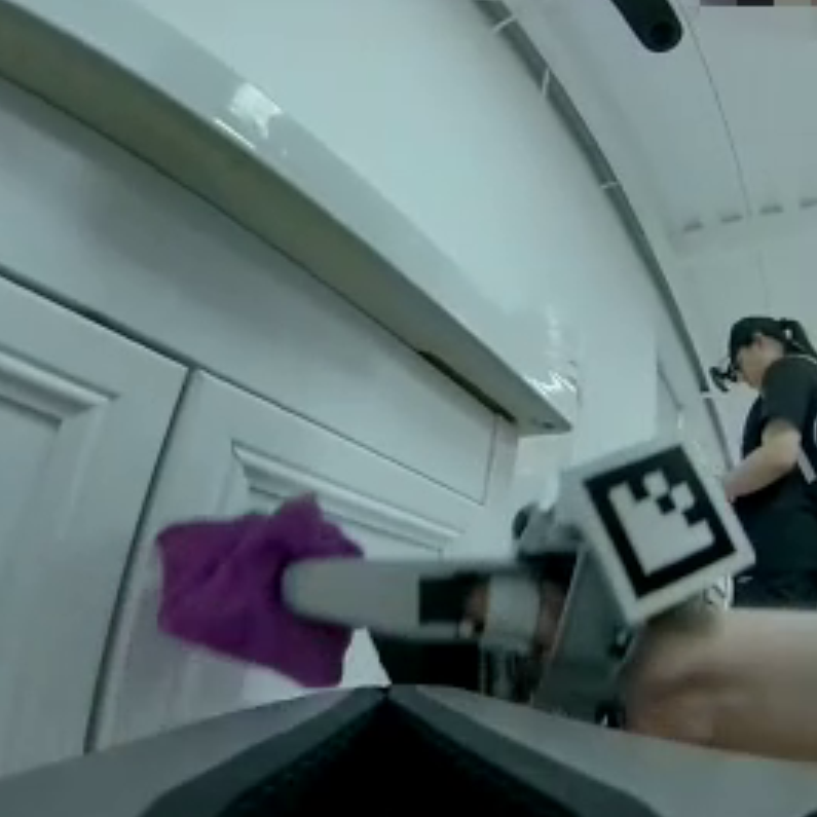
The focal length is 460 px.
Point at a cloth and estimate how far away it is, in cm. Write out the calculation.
Location: (217, 565)
Edge pixels: (258, 516), (258, 664)
Size in the image = 664 - 516 = 148 px
True size ≈ 6.3 cm
Distance = focal length · true size / size in the image = 460 · 6.3 / 148 = 19.6 cm
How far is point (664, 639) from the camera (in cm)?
15.8
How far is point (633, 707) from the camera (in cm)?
15.9
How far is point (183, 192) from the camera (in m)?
0.230
